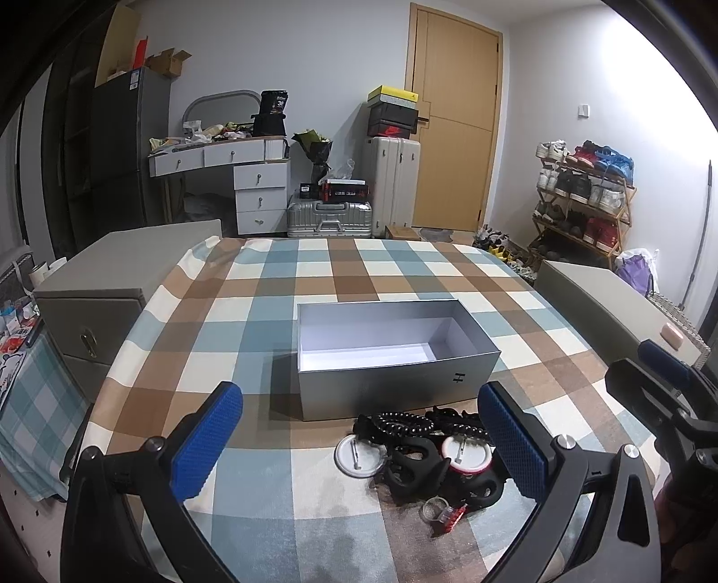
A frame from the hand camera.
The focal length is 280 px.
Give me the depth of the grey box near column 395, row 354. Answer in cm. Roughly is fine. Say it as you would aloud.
Thirty-one centimetres
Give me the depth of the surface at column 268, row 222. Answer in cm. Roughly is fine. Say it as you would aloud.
One hundred sixty-five centimetres
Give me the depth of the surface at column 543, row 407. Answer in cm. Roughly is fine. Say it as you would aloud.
Twenty-five centimetres
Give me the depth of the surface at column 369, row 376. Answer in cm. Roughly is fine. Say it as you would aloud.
Twenty-one centimetres
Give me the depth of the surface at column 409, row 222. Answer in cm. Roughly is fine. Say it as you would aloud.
One hundred seventy-seven centimetres
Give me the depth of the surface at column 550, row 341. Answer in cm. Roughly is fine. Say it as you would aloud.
Thirty-five centimetres
